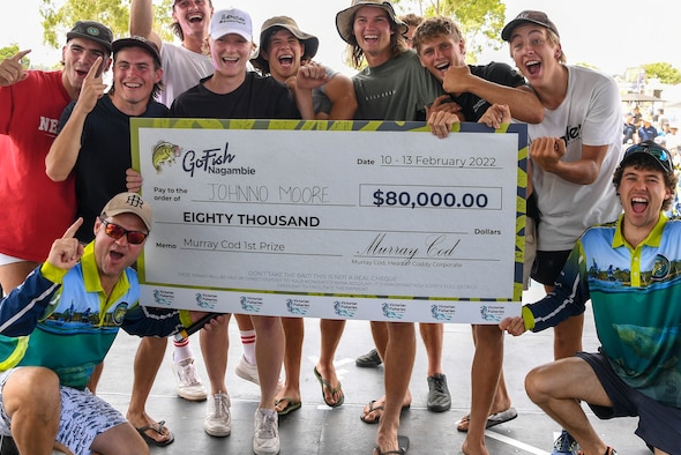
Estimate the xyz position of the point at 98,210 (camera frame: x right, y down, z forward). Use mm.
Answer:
(-953, -67, 3092)

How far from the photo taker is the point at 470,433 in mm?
3101

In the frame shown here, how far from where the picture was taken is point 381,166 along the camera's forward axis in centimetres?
283

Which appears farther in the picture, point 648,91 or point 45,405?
point 648,91

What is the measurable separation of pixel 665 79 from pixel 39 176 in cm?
5691

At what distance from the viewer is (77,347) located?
2750 mm

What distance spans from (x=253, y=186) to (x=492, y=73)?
101cm

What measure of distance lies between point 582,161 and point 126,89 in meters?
1.74

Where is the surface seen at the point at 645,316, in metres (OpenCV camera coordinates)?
(1.08, 0.32, 2.74)

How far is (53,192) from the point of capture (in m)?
3.07

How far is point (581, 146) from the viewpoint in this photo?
9.59 ft

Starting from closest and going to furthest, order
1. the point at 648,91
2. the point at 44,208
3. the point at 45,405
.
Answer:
the point at 45,405 → the point at 44,208 → the point at 648,91

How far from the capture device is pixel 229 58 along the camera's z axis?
3.01 meters

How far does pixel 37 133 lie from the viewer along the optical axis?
3.06 m

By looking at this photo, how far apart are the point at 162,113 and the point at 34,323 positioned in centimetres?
94

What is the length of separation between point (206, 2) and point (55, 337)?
178 cm

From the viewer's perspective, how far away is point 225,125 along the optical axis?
292cm

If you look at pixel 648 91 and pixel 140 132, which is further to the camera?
pixel 648 91

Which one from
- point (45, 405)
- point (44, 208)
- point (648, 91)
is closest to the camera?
point (45, 405)

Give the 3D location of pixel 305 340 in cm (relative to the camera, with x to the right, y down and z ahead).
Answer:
(-22, 71, 497)

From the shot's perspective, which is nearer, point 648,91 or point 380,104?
point 380,104

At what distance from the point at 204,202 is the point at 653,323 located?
1.70 metres

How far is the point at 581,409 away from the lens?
291cm
